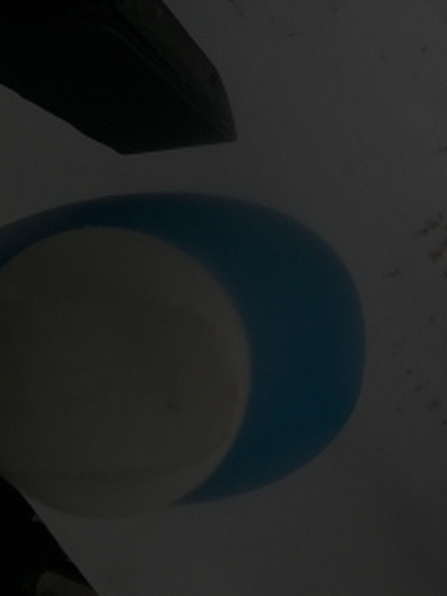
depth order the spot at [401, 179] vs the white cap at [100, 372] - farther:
The spot at [401, 179].
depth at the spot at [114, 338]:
5.1cm.
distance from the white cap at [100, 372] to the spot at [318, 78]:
22.7cm.
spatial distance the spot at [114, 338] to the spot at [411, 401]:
21.5cm.
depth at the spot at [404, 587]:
23.6cm.
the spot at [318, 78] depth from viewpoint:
24.3cm.
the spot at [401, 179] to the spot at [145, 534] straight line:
20.6cm.
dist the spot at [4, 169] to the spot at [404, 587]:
27.5cm.
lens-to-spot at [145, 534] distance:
24.9cm.
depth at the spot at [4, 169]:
25.7cm.
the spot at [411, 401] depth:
23.7cm.
